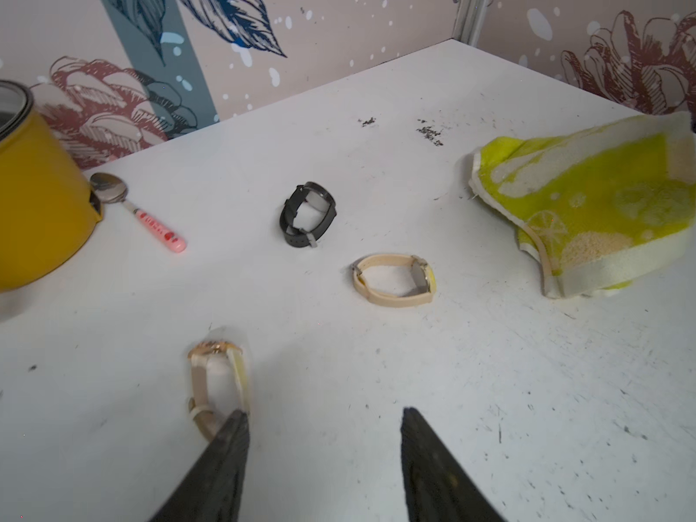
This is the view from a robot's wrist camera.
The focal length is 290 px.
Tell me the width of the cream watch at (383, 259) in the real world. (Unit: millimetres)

The cream watch at (383, 259): about 69 mm.

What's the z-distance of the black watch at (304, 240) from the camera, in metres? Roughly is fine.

Roughly 0.30 m from the viewpoint.

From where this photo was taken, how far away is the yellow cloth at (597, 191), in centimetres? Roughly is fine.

Roughly 23 cm.

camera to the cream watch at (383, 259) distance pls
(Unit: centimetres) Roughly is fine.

28 cm, roughly.

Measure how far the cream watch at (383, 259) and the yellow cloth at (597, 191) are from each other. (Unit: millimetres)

Approximately 172 mm.

